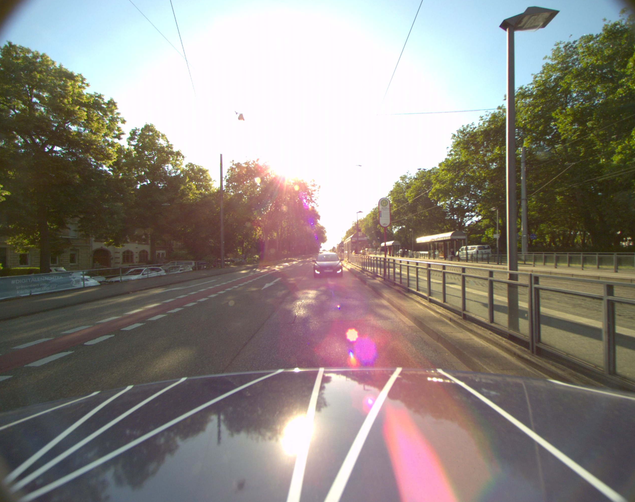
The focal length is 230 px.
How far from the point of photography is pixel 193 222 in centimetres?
2916

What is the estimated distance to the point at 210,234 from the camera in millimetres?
36863

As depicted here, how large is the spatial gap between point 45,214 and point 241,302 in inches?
787

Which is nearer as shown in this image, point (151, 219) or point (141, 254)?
point (151, 219)

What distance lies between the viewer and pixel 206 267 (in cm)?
2264

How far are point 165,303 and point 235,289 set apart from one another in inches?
122

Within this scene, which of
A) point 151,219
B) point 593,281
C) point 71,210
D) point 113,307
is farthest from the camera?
point 151,219

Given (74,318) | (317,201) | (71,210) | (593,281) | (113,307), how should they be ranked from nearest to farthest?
(74,318), (113,307), (593,281), (71,210), (317,201)

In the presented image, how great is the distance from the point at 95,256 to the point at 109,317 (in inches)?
1526

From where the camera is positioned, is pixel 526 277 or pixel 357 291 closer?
pixel 357 291

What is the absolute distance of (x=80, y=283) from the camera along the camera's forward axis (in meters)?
11.1

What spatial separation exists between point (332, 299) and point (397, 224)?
2727 inches

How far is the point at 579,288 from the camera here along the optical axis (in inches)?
352

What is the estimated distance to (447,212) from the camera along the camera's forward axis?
140 ft

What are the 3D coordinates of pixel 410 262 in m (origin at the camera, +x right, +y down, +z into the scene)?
(12.07, 1.44, 29.16)

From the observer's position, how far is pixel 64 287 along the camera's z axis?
10.4 meters

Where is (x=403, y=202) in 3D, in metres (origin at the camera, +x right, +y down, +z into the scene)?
(19.18, -10.59, 50.11)

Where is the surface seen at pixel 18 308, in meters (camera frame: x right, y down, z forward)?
(-10.08, 1.93, 7.97)

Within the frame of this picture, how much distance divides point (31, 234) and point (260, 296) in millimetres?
20052

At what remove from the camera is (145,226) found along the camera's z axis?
2508cm

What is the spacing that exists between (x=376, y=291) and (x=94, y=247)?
43574 mm

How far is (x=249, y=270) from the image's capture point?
2258 centimetres

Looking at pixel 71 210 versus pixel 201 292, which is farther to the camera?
pixel 71 210
